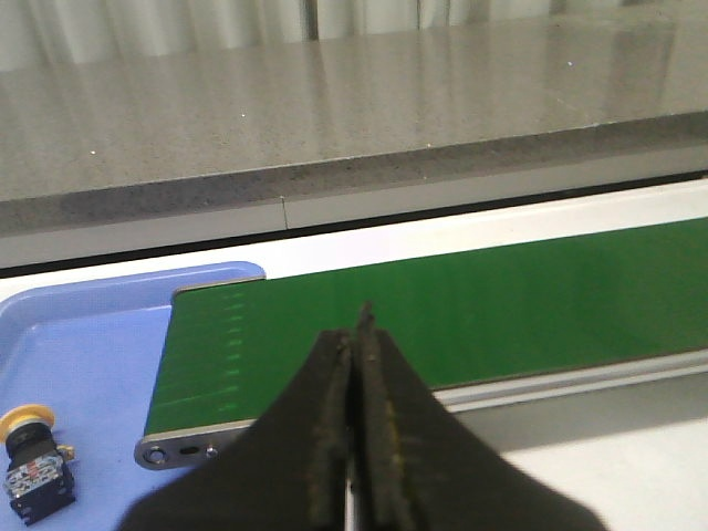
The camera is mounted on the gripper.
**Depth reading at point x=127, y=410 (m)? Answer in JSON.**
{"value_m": 0.442}

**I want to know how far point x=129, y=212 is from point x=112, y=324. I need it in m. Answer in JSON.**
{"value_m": 0.134}

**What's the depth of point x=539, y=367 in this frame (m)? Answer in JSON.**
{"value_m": 0.363}

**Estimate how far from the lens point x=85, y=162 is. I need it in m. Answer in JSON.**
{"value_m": 0.647}

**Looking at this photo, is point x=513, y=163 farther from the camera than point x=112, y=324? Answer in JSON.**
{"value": true}

